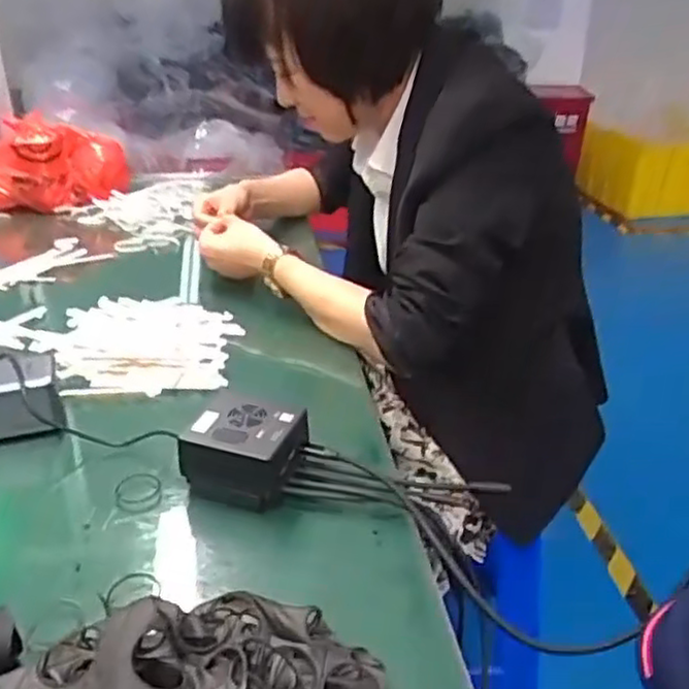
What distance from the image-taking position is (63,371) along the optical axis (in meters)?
0.704

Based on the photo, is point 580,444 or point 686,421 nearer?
point 580,444

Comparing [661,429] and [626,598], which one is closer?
[626,598]

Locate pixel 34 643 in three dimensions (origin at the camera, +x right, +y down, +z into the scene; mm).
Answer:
(-185, 178, 444)

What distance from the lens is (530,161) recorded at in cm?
76.0

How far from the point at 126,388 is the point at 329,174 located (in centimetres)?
54.0

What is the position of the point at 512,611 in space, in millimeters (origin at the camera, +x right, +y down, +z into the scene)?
(312, 496, 1379)

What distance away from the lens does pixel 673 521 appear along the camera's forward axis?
2.377 metres

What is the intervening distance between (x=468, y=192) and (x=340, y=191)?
16.12 inches

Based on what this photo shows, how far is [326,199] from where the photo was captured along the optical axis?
3.789 ft

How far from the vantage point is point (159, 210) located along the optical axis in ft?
3.609

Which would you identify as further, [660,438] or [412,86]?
[660,438]

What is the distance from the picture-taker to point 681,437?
94.94 inches

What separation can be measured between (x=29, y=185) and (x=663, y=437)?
2082mm

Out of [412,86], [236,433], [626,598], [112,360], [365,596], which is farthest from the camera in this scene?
[626,598]

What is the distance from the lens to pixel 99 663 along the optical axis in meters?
0.359

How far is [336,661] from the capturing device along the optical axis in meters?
0.393

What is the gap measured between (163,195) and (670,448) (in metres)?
1.929

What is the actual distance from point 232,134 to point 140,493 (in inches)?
93.99

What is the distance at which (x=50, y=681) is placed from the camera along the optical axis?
0.360 meters

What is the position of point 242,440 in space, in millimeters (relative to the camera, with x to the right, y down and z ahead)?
(-74, 71, 544)

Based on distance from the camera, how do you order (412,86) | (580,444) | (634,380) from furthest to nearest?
(634,380), (580,444), (412,86)

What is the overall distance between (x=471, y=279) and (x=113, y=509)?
385 mm
